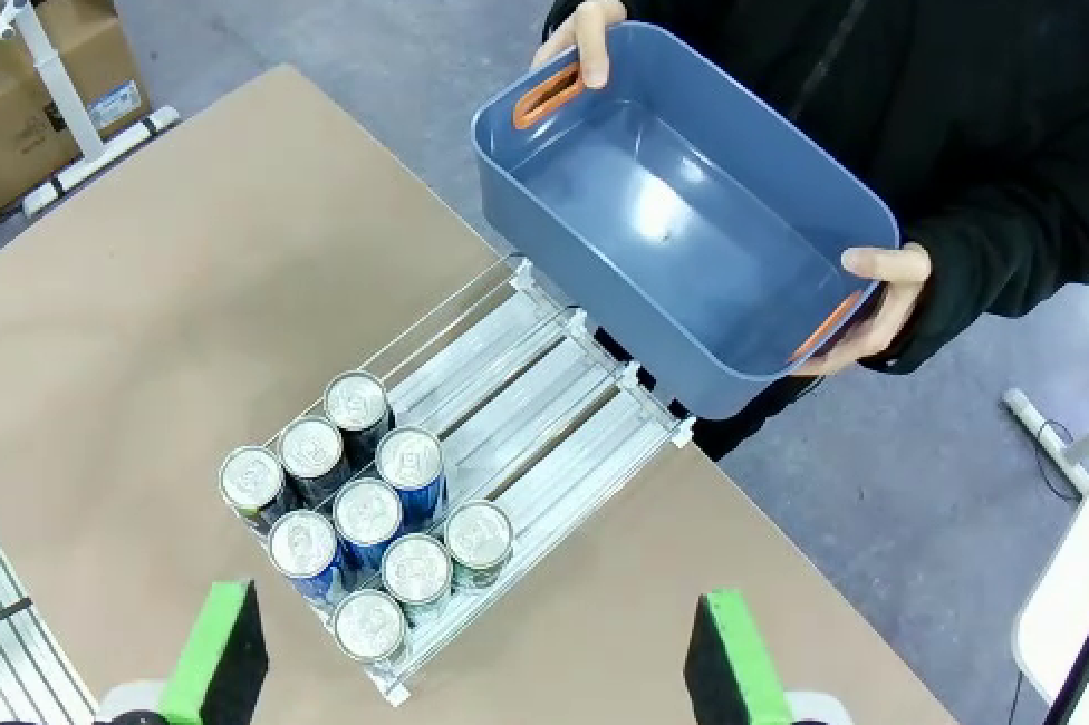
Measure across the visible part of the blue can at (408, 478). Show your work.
Physical size ≈ 4.5 cm
Edges: (383, 481), (443, 475)
Apparent size = √((443 - 383)² + (481 - 475)²) = 60 px
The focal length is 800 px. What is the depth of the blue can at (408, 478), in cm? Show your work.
Distance = focal length × physical size / apparent size = 800 × 4.5 / 60 = 60.0 cm
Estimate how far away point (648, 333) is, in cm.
54.6
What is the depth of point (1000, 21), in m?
0.443
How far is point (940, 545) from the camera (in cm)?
164.3
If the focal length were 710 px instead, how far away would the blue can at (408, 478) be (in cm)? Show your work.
Distance = focal length × physical size / apparent size = 710 × 4.5 / 60 = 53.2 cm
